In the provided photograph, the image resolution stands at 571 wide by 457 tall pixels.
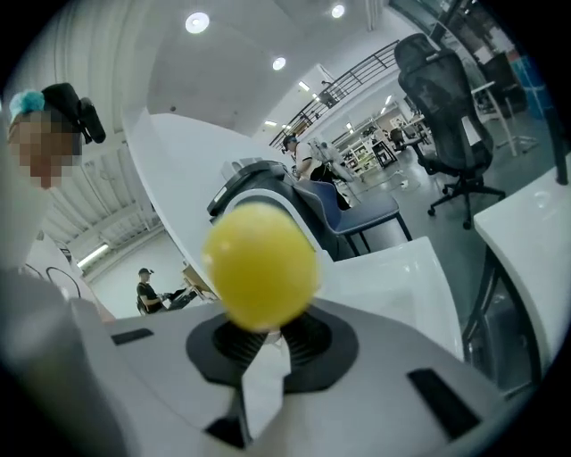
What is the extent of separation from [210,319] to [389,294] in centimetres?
34.1

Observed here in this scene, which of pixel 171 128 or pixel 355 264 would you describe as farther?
pixel 171 128

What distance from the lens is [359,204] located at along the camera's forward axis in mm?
858

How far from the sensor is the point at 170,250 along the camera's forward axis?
292.9 centimetres

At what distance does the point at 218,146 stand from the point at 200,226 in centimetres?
221.0

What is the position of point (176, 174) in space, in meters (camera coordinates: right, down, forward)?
(-0.739, -0.383, 0.796)

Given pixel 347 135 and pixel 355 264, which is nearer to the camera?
pixel 355 264

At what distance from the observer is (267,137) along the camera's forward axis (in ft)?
16.99

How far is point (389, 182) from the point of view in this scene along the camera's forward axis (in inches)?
81.82

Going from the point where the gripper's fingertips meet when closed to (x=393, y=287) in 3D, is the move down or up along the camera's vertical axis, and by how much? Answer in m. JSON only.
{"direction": "down", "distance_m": 0.078}

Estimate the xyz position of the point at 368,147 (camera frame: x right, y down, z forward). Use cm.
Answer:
(294.8, -263.5, 357.5)

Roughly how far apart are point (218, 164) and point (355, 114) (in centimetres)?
471.0

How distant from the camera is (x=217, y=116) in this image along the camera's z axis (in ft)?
12.51

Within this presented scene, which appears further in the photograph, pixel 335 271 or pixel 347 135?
pixel 347 135

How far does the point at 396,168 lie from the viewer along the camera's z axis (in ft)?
7.67

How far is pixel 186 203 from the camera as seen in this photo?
0.79m

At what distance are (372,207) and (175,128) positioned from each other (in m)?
3.11

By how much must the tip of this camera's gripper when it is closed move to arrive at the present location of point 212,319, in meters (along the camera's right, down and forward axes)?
(-0.031, 0.000, -0.043)

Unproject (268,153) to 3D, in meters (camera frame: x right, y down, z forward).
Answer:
(-0.273, -1.922, 3.206)

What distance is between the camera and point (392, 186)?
189.6 cm

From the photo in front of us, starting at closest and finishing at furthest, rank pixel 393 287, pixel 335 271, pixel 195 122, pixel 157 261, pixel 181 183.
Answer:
pixel 393 287 < pixel 335 271 < pixel 181 183 < pixel 195 122 < pixel 157 261

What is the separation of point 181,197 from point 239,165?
1.64m

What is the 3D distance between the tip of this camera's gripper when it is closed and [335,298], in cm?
30.8

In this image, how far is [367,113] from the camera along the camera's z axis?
3.18 meters

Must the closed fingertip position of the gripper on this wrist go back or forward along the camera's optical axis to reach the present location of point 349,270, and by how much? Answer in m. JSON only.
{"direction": "forward", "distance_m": 0.246}

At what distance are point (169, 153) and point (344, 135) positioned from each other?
5204 mm

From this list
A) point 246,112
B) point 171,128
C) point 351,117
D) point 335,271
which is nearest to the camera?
point 335,271
